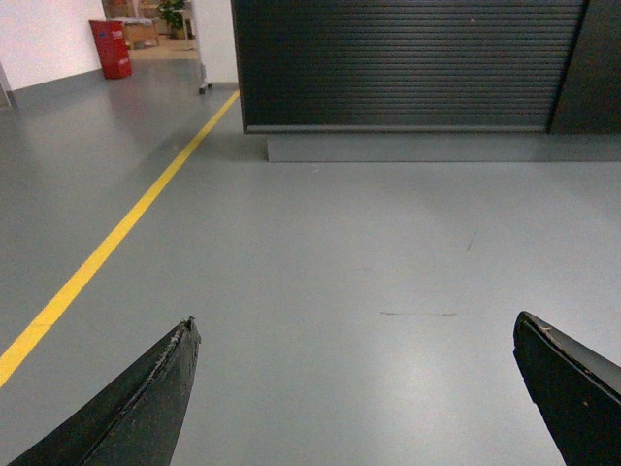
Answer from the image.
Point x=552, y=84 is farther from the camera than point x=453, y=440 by 959 mm.
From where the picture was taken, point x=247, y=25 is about 1524 mm away.
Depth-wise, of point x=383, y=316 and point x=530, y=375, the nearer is point x=530, y=375.
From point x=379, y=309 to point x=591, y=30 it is 1486 mm.
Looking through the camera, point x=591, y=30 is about 1545 mm away.
